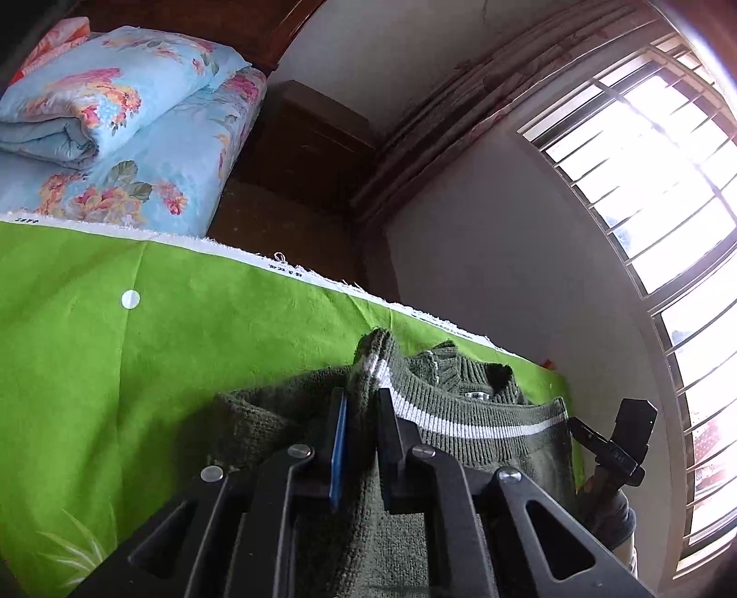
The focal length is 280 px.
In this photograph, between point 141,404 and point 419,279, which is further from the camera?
point 419,279

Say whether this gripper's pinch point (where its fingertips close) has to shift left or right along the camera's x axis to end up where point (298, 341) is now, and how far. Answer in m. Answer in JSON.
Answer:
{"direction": "left", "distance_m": 0.037}

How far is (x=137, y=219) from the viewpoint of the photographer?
305mm

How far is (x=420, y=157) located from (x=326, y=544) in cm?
127.3

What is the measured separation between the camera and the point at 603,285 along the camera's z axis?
1.817 ft

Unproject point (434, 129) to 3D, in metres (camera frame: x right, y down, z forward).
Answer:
(0.305, -0.818, 0.974)

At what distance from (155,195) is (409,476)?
51.2 centimetres

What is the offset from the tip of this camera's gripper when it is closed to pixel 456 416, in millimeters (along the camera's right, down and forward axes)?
(63, 28, 43)

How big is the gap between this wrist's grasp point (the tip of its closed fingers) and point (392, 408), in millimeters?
27

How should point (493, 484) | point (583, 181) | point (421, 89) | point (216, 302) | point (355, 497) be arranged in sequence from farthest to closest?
point (421, 89) > point (583, 181) > point (216, 302) > point (355, 497) > point (493, 484)

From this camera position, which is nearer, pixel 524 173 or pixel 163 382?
pixel 163 382

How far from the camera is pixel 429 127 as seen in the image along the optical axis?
0.990 m

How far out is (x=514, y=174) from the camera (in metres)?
0.830

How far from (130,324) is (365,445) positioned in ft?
0.397

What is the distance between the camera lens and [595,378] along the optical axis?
21.04 inches

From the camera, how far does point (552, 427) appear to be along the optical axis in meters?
0.272

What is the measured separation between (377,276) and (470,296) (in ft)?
1.705

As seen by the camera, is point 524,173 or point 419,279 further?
point 419,279

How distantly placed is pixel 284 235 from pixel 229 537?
1.219 metres

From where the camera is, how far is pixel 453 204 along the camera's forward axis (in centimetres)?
104.7

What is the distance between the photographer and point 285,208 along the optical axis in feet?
4.009

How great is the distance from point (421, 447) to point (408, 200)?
1324mm

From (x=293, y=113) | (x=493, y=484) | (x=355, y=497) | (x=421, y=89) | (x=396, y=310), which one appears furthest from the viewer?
(x=421, y=89)

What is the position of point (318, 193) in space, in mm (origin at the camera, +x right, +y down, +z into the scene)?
(-212, -625, 1273)

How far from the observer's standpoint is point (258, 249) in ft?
3.387

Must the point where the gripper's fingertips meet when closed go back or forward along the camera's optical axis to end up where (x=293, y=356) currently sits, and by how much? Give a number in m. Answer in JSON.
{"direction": "forward", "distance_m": 0.028}

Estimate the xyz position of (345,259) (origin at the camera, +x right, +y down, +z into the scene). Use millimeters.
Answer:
(-80, -299, 1338)
